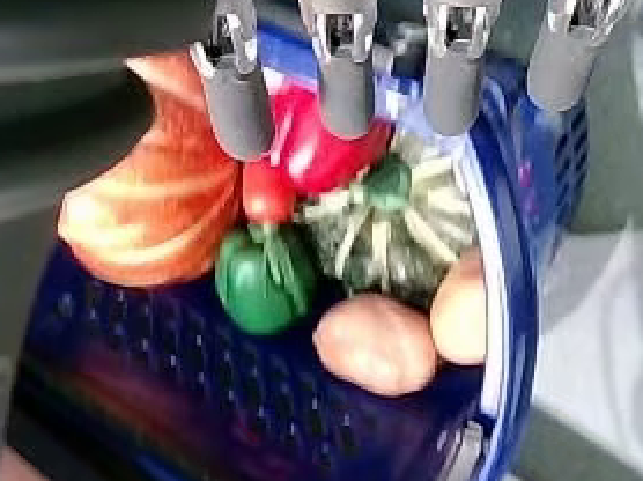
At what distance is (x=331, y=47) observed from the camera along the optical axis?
0.16m

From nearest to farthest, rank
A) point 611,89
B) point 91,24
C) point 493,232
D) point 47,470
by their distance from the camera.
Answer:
point 91,24 < point 493,232 < point 47,470 < point 611,89

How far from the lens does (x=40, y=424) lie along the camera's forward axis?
20.13 inches

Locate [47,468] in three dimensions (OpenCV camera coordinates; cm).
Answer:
(-17.5, 14.6, 48.0)

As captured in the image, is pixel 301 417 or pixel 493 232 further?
pixel 301 417

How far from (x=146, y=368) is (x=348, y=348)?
0.508 ft

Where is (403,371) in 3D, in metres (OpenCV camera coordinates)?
(0.059, 0.095, 0.528)

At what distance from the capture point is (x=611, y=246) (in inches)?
26.13

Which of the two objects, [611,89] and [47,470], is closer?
[47,470]

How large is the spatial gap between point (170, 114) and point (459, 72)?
0.36 meters

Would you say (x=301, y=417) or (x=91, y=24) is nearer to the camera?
(x=91, y=24)

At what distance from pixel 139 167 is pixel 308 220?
0.14 meters

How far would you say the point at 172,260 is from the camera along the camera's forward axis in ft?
1.81

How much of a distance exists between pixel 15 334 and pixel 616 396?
730 millimetres

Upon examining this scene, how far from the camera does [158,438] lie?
1.657 ft

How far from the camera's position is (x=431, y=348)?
53.1cm

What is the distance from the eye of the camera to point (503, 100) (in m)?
0.32

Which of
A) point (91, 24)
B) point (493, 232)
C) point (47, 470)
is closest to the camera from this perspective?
point (91, 24)

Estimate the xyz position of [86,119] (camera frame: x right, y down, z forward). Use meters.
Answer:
(-0.019, -0.010, 0.064)

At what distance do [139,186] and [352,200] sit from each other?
15.2 cm

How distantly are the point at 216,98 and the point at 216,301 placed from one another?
46.9cm

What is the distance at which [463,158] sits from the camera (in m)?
0.31

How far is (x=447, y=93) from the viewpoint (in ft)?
0.58
